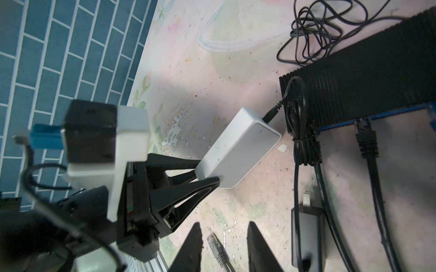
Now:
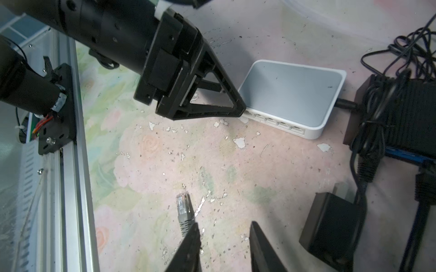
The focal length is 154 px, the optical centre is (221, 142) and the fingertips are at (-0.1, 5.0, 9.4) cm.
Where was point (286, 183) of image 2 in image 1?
[269, 192]
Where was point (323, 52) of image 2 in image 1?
[250, 70]
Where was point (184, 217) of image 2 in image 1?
[216, 252]
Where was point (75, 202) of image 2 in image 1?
[158, 268]
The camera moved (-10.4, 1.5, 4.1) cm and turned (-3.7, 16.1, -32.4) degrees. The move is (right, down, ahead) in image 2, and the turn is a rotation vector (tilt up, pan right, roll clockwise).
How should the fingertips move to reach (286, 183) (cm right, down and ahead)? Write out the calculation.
Same point in image 1: (269, 192)
Lens distortion: small
With the camera's turn undone = (269, 192) rotated by (3.7, -16.1, 32.4) degrees = (196, 186)
Parallax in x = 196 - 286 = -90 px
Pixels from centre = 196 - 221 = -25 px
Depth = (focal length * move right - pixels from centre * move ahead) / parallax = (154 * (-10.4) - (-25) * 4.1) / (-90) = (-1601.6 - (-102.5)) / (-90) = -1499.1 / (-90) = 16.7 cm
Right of the camera: about 7.0 cm
Down from the camera: about 4.2 cm
From the fingertips = (right, down, depth) - fingertips = (7.0, 4.2, 16.7) - (-0.1, 5.0, 9.4) = (7.1, -0.8, 7.3) cm
Between the fingers? no
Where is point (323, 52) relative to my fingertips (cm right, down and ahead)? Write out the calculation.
Same point in image 1: (250, 70)
Lens distortion: small
With the camera's turn undone = (250, 70) rotated by (3.7, -16.1, 32.4) degrees = (245, 77)
Parallax in x = 245 - 323 = -78 px
Pixels from centre = 245 - 221 = 24 px
Depth = (focal length * move right - pixels from centre * move ahead) / parallax = (154 * (-10.4) - 24 * 4.1) / (-78) = (-1601.6 - 98.4) / (-78) = -1700 / (-78) = 21.8 cm
Right of the camera: about 14.4 cm
Down from the camera: about -12.0 cm
From the fingertips = (right, down, depth) - fingertips = (14.4, -12.0, 21.8) - (-0.1, 5.0, 9.4) = (14.5, -17.0, 12.4) cm
Between the fingers? no
